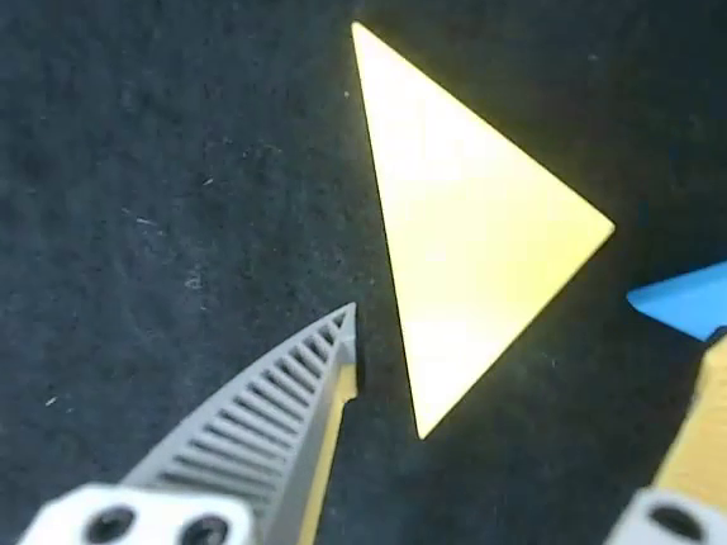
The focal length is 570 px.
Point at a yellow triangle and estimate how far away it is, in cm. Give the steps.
Location: (462, 255)
Endpoints: (386, 230), (582, 198)
Size in the image = sqrt((582 - 386)**2 + (230 - 198)**2) = 199 px
Actual size ~ 4.3 cm
Distance = focal length * actual size / size in the image = 570 * 4.3 / 199 = 12.3 cm
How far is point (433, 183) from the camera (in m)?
0.12
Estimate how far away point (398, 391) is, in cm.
14.4
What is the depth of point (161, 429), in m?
0.15
